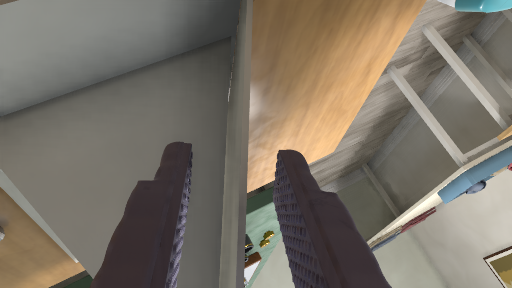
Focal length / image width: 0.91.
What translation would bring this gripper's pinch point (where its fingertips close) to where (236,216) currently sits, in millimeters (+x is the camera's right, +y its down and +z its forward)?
(2, 18, -11)

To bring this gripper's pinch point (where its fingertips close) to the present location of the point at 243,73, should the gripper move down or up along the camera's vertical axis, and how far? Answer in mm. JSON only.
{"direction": "up", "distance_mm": 46}

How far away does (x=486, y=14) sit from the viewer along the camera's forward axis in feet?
10.151

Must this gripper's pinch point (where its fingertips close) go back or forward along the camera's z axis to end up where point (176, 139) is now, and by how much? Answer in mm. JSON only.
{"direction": "forward", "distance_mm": 81}

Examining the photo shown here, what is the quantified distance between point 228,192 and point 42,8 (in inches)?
5.57

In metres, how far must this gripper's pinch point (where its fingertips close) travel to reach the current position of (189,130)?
0.093

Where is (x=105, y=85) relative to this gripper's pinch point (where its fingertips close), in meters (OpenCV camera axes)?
(-0.087, -0.050, 0.092)

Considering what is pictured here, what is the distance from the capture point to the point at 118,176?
27.3 centimetres

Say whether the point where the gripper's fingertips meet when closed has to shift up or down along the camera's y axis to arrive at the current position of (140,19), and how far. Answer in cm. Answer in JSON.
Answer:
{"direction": "up", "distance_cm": 8.4}

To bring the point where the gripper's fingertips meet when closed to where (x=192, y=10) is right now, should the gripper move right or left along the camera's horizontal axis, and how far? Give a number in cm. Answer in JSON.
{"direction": "left", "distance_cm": 2.9}

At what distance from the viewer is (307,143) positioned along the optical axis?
2.099 feet

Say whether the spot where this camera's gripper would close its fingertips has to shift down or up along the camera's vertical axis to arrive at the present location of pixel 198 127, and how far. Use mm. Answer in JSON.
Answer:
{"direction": "up", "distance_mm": 23}

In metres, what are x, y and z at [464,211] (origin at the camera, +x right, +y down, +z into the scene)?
(1.831, 0.593, 4.098)

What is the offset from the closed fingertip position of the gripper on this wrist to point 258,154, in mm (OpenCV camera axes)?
(13, 1, 370)

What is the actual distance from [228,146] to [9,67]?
0.483 feet

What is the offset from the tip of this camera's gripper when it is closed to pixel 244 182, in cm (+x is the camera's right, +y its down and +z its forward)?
(0.5, 0.4, -1.6)

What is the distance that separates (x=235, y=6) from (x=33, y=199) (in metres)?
0.170

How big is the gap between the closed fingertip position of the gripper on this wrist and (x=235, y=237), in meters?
0.030

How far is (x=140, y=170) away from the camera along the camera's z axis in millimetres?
277

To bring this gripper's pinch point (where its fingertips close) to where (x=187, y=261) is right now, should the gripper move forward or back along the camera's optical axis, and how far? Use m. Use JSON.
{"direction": "forward", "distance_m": 0.048}
